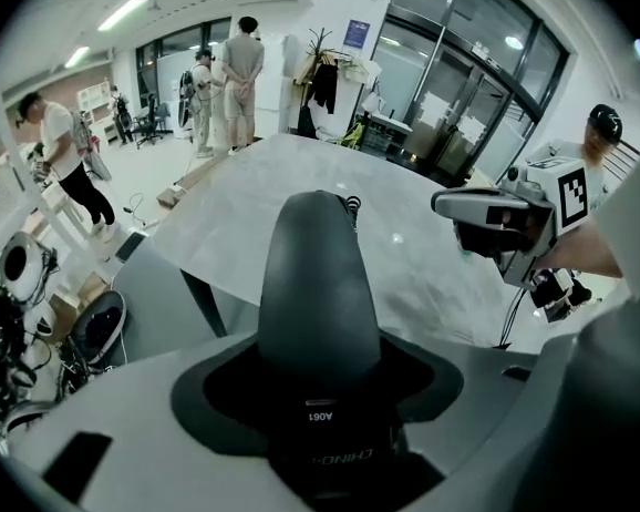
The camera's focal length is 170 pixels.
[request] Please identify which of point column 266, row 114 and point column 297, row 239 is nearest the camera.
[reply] point column 297, row 239
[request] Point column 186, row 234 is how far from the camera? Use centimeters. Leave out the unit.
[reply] 21.2
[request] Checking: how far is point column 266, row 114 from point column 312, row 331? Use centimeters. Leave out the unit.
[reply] 303.0
